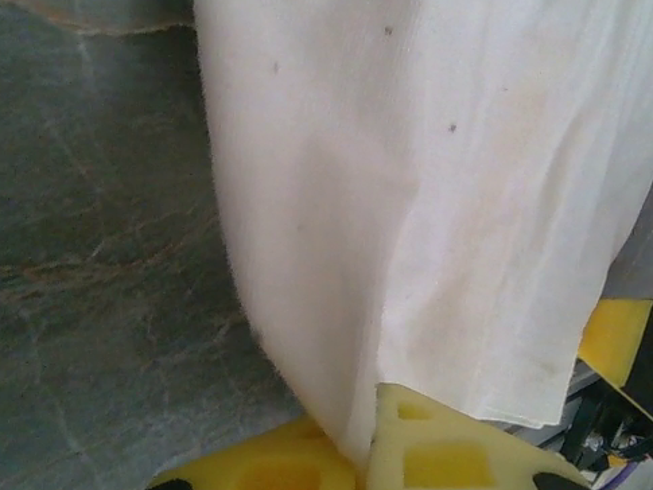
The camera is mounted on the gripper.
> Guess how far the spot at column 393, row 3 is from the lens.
Close to 0.100 meters.
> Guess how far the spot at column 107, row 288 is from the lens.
Close to 0.097 meters.
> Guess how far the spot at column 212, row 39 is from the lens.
Close to 0.083 meters.
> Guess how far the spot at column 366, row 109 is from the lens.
Close to 0.107 meters.
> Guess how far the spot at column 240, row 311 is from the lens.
Close to 0.119 meters.
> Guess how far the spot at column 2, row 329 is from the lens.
Close to 0.089 meters.
